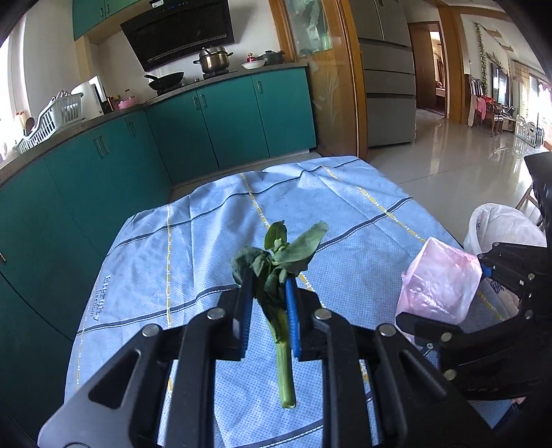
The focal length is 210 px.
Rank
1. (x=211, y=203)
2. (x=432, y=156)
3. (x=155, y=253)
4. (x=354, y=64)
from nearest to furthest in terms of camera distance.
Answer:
(x=155, y=253) → (x=211, y=203) → (x=354, y=64) → (x=432, y=156)

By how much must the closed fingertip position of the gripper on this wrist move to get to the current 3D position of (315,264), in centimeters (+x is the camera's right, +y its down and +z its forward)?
(5.2, 1.2, 9.4)

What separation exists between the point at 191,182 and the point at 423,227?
170.4 cm

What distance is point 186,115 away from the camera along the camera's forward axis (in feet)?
4.446

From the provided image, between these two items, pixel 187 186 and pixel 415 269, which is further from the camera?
pixel 187 186

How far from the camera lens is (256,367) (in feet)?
0.480

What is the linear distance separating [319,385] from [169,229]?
0.309 metres

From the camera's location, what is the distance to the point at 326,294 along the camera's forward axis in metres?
0.192

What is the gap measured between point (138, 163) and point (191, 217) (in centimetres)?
105.3

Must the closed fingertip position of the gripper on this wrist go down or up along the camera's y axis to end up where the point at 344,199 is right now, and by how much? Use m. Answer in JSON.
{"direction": "up", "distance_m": 0.069}

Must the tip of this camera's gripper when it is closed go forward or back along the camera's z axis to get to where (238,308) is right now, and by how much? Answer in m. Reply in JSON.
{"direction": "back", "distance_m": 0.047}

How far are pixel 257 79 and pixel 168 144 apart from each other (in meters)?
0.836

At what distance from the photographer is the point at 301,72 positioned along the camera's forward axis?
1323 mm

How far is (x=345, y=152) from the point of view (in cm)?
127.7

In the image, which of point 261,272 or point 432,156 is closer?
point 261,272

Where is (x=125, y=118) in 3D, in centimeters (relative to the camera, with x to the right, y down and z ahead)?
(-85.8, -62.6, 95.3)

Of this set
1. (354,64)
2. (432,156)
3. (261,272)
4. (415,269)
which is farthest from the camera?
(432,156)

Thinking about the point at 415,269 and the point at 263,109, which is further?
the point at 263,109

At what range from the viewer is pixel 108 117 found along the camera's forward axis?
2.522 ft

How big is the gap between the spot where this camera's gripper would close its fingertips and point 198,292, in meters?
0.121

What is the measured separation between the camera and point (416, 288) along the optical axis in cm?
12.4

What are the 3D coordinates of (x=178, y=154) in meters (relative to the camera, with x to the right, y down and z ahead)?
(-0.704, -0.530, 1.514)

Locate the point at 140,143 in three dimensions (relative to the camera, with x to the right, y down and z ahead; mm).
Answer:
(-835, -517, 1148)

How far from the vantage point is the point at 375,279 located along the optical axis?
19.1cm

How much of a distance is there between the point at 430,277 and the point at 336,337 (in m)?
0.115

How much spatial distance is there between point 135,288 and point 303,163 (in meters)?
0.365

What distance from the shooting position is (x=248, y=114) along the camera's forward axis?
1.453 meters
